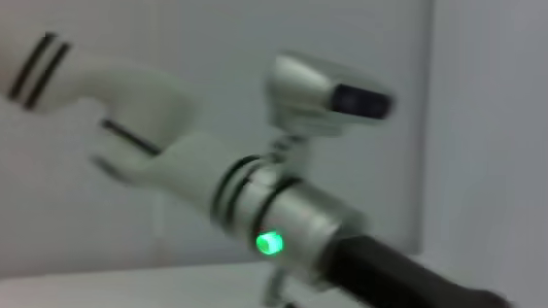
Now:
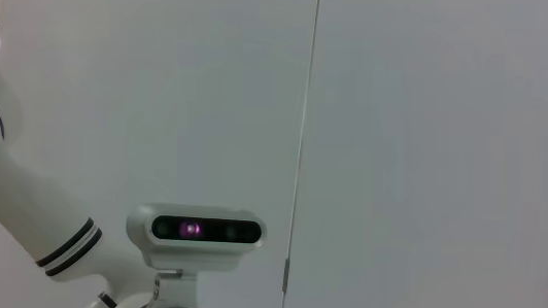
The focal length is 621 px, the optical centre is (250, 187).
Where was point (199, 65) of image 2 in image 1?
out of view
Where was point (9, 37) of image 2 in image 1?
out of view
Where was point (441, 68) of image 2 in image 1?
out of view
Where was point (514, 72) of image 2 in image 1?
out of view
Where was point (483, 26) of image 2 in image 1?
out of view
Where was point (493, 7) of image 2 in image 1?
out of view
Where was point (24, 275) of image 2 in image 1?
out of view
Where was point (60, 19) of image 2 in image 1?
out of view
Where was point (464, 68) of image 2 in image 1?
out of view
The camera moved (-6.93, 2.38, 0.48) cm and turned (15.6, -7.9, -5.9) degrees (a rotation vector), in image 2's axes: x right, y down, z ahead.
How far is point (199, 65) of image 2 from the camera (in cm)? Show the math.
Same point in image 1: out of view, so can't triangulate
Depth ~ 79.6 cm
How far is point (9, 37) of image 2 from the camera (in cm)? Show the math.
Same point in image 1: out of view, so can't triangulate
Depth ~ 76.5 cm
